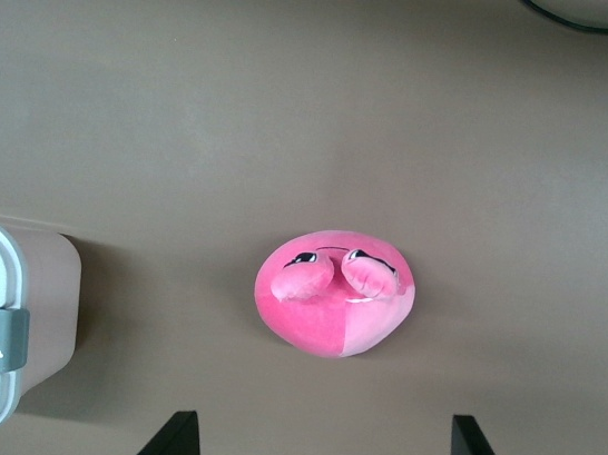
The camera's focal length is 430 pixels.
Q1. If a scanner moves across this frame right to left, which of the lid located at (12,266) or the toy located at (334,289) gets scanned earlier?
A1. The toy

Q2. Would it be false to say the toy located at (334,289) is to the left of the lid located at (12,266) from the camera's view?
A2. Yes

